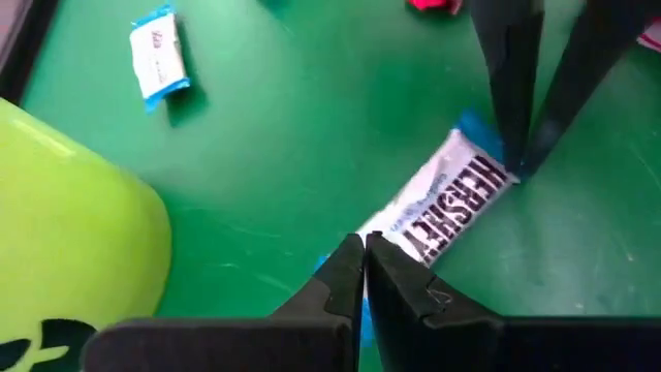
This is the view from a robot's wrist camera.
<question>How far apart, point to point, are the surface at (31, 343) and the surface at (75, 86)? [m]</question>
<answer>The estimated distance from the surface at (75, 86) to the surface at (31, 343) is 0.229 metres.</answer>
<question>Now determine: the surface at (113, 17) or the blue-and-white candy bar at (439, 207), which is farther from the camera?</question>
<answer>Of the two, the surface at (113, 17) and the blue-and-white candy bar at (439, 207), the farther is the surface at (113, 17).</answer>
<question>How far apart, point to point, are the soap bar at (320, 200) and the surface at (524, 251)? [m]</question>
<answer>I can't spot any soap bar.</answer>
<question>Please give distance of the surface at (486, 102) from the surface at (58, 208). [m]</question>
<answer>The surface at (486, 102) and the surface at (58, 208) sit about 0.171 metres from each other.</answer>
